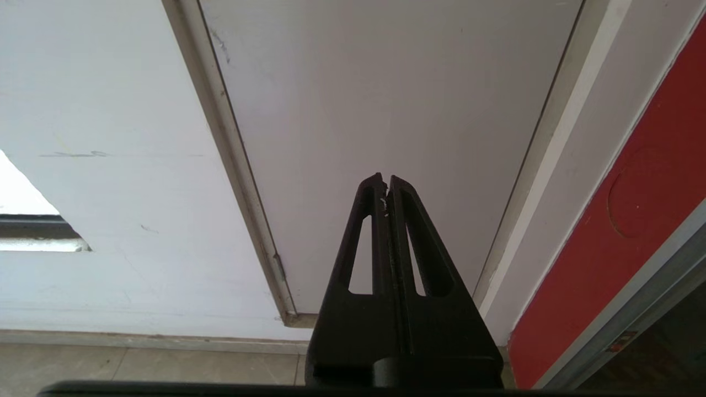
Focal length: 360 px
Q: depth check: point (284, 101) beyond point (293, 208)? Write 1 for yes and 0 for no.
A: 0
Q: is point (51, 125) behind point (239, 294) depth-wise
Write 1 for yes and 0 for no.
A: 0
Q: I'd like the distance from the camera to point (115, 307). Tell me briefly.
A: Maybe 1.061 m.
Q: Work out how far point (205, 18) is from the camera's viewpoint. Tell me briefly.
A: Estimated at 0.492 m.
Q: camera to point (229, 123) distance pls
Tell me briefly.
A: About 0.613 m from the camera.
